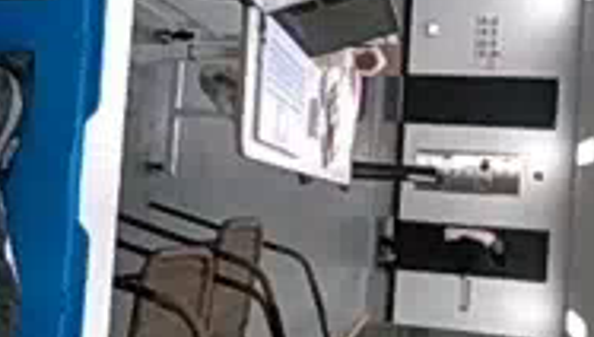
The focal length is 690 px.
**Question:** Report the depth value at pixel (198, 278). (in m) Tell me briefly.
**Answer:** Roughly 1.80m.

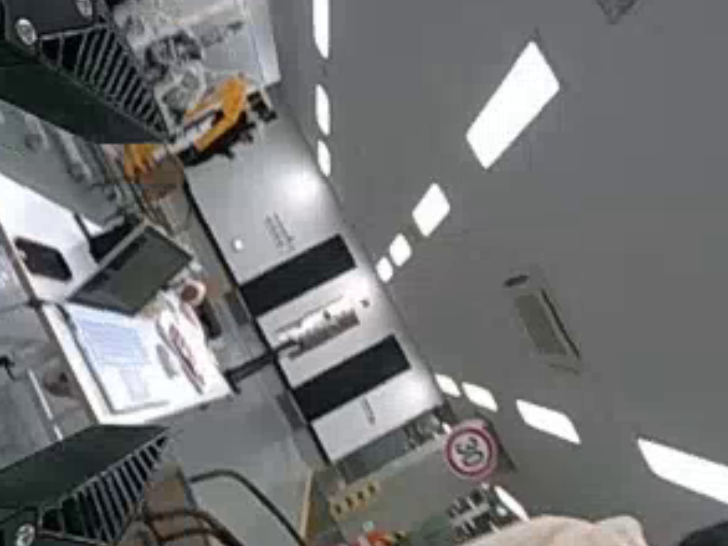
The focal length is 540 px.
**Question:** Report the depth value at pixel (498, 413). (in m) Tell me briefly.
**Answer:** Roughly 6.87m.

